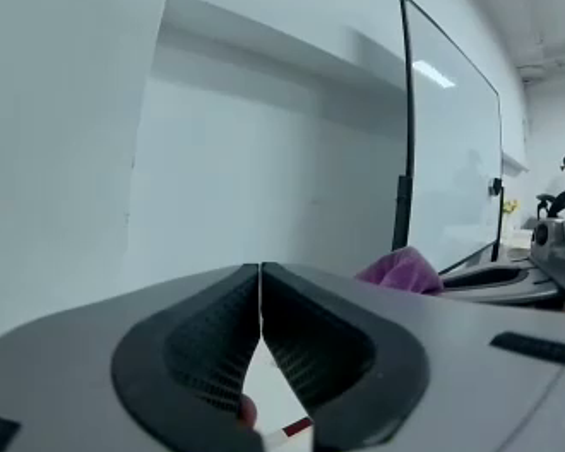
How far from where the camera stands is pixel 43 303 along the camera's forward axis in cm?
35.2

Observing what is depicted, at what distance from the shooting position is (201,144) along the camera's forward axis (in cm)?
60.7

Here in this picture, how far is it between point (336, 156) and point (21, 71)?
2.890 feet

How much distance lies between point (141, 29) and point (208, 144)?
1.079 feet

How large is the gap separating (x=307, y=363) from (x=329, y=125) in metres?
0.843

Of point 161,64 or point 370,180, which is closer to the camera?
point 161,64

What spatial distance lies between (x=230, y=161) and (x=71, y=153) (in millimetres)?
400

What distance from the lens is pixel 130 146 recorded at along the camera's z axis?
371mm

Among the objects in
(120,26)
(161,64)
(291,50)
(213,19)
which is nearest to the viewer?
(120,26)

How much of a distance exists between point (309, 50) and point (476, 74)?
1025 mm

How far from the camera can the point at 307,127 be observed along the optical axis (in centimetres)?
77.8

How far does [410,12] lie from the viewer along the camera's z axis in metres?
0.593

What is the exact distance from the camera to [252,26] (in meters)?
0.481

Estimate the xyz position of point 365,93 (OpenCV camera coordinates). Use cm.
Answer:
(33.4, -49.1, 88.6)

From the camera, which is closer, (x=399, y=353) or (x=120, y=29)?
(x=399, y=353)

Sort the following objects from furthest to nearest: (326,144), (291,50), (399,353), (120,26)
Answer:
(326,144), (291,50), (120,26), (399,353)

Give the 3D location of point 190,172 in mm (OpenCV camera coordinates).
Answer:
(-228, -127, 612)

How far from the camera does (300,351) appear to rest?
0.318 feet

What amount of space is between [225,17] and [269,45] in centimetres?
16.1

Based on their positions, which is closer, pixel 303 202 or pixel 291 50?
pixel 291 50

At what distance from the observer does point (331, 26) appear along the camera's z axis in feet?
1.934

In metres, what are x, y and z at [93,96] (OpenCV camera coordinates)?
(-0.307, -0.188, 0.315)

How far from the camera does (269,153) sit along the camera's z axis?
0.724 m
